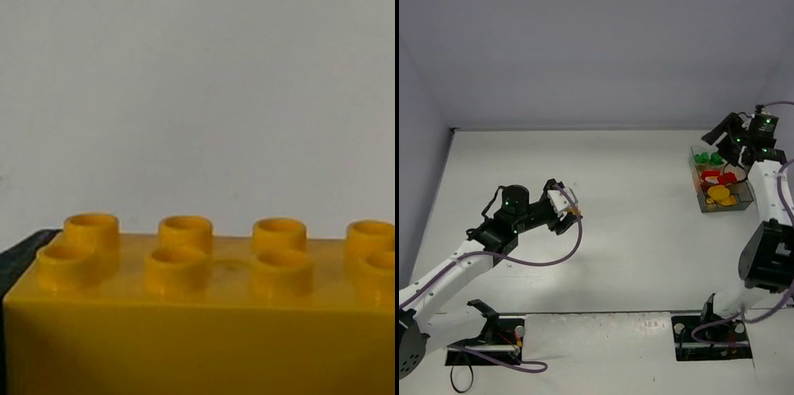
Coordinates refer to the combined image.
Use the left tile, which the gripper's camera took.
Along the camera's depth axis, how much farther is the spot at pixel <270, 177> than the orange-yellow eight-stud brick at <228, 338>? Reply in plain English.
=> The gap is 24.2 cm.
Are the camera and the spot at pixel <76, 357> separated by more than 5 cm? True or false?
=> true
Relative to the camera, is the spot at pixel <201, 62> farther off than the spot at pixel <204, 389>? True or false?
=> true
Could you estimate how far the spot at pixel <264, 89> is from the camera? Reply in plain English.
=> 36.6 cm or so.
